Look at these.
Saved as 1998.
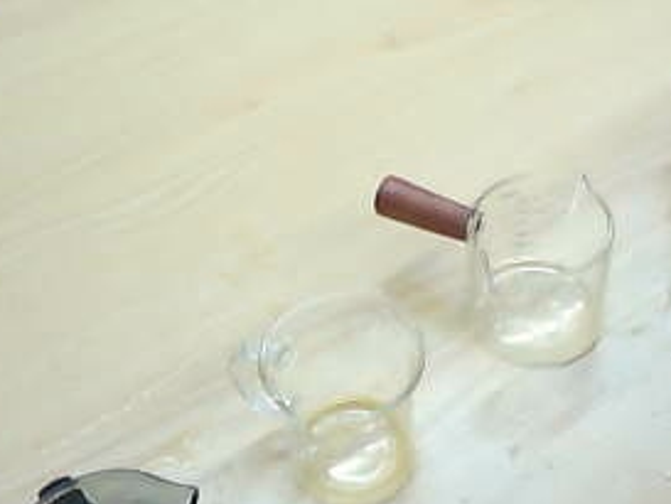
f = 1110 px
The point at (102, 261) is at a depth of 534 millimetres.
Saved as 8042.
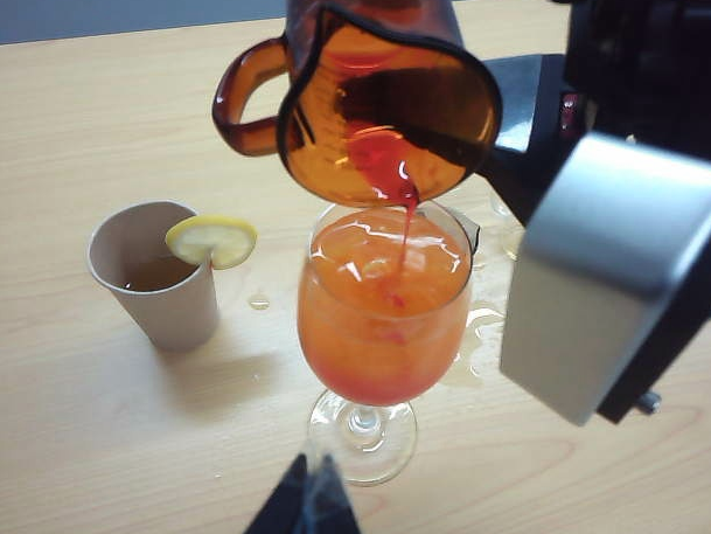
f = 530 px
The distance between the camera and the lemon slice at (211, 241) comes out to 328 millimetres.
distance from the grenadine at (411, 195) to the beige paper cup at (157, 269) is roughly 278 millimetres
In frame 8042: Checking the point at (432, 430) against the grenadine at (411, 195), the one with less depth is the grenadine at (411, 195).
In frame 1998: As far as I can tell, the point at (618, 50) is 624 millimetres from the camera.
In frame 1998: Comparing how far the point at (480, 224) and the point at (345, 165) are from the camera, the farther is the point at (345, 165).
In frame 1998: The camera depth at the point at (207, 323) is 503 millimetres.
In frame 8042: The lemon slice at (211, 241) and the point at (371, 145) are 198 millimetres apart.
